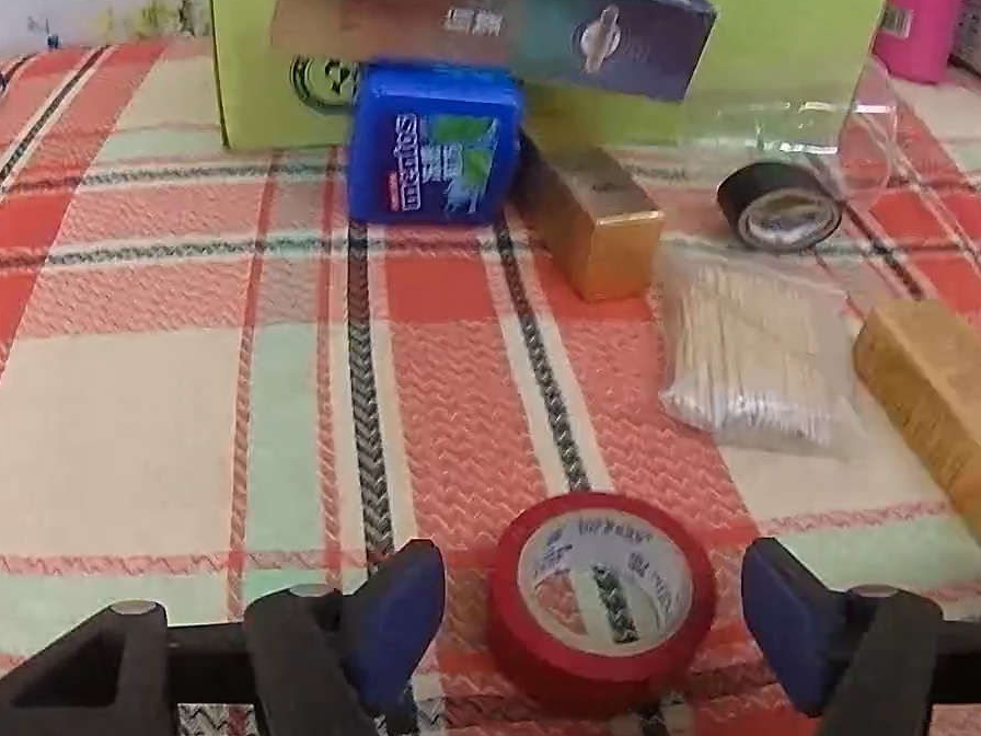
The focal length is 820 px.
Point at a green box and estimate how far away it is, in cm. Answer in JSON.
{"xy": [797, 36], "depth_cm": 31.5}
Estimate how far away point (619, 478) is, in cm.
20.2
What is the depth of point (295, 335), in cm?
22.1
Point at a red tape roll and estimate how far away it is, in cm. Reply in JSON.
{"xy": [602, 602], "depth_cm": 17.1}
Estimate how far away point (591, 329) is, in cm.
24.4
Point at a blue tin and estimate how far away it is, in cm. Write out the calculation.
Position in the image: (429, 159)
Opposite edges: (349, 142), (520, 149)
Span in pixels = √((520 − 349)² + (149 − 142)²) = 171 px
Actual span ≈ 5.5 cm
Depth = focal length × actual span ÷ span in pixels = 820 × 5.5 ÷ 171 = 26.4 cm
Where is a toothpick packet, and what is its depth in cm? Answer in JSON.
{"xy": [753, 361], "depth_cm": 22.9}
